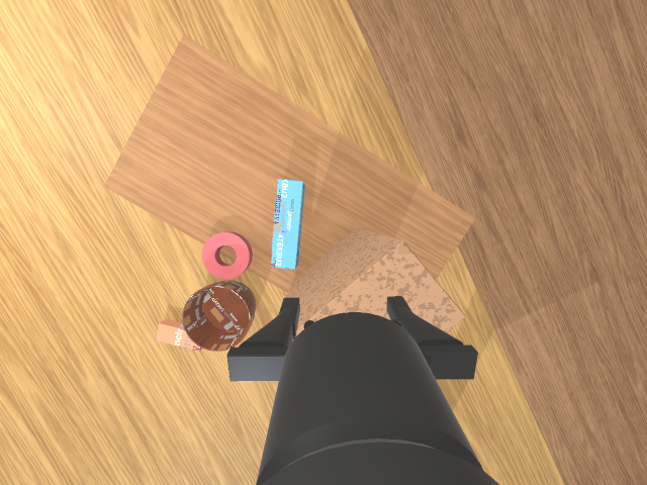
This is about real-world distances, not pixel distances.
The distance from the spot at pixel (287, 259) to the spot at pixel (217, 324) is 6.5 inches.
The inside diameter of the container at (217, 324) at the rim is 3.5 inches.
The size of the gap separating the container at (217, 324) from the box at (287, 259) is 2.2 inches.
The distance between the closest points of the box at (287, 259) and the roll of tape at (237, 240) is 1.5 inches.
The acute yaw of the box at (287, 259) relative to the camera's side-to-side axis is 85°.
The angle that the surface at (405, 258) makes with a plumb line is 90°.
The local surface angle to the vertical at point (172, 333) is 90°.
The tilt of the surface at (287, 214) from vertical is 90°.
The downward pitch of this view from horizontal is 85°.
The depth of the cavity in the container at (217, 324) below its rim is 2.0 inches.
